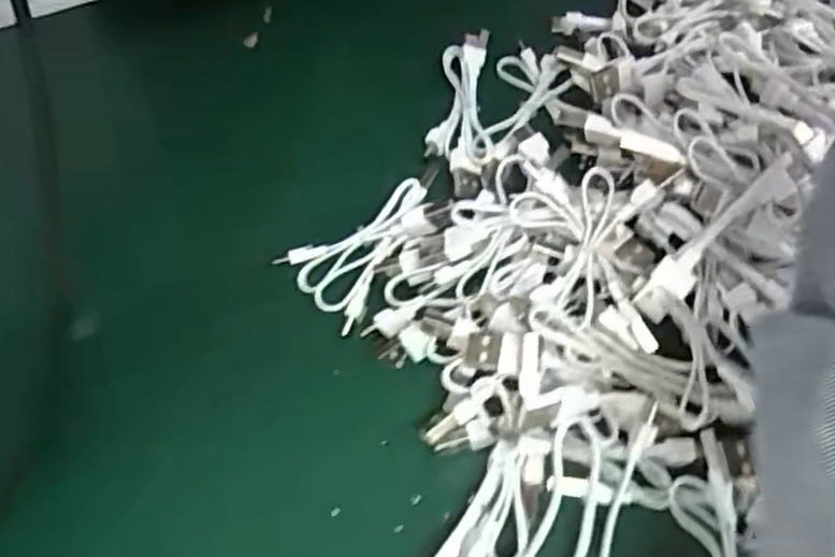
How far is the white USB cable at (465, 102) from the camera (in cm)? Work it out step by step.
Edge pixels: (466, 34), (465, 168)
Real size ≈ 6.2 cm
Size in the image = √((466 - 465)² + (168 - 34)²) = 134 px
Focal length ≈ 720 px
Depth = focal length · real size / size in the image = 720 · 6.2 / 134 = 33.3 cm
